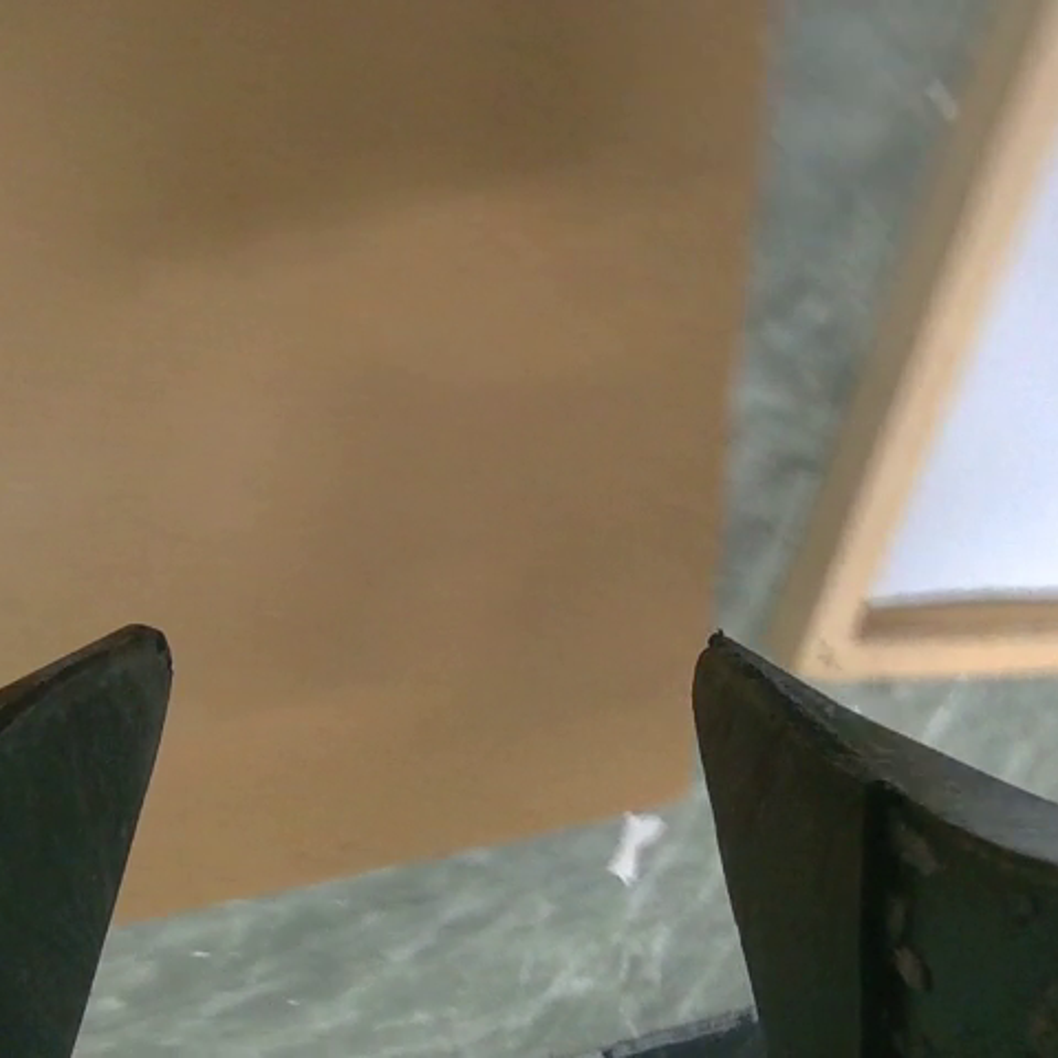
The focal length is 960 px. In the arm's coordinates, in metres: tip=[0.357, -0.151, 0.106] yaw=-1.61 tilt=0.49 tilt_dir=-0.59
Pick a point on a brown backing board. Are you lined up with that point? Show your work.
Brown backing board: pixel (177, 314)
Where the gripper would land: (338, 435)
Gap right in the picture ≈ -0.033 m
Gap up in the picture ≈ 0.032 m
Picture right, in the arm's axes = (cos(yaw), sin(yaw)) = (cos(-1.61), sin(-1.61)) = (-0.039, -0.999)
Picture up, in the arm's axes = (-sin(yaw), cos(yaw)) = (0.999, -0.039)
Move = gap right × picture right + gap up × picture up = -0.033 × (-0.039, -0.999) + 0.032 × (0.999, -0.039) = (0.033, 0.032) m
Target = tip + move = (0.357, -0.151) + (0.033, 0.032) = (0.390, -0.119) m
Distance to move = √(0.033² + 0.032²) = 0.046 m
Lined up (within 0.02 m)? 0.046 ≥ 0.02, so no
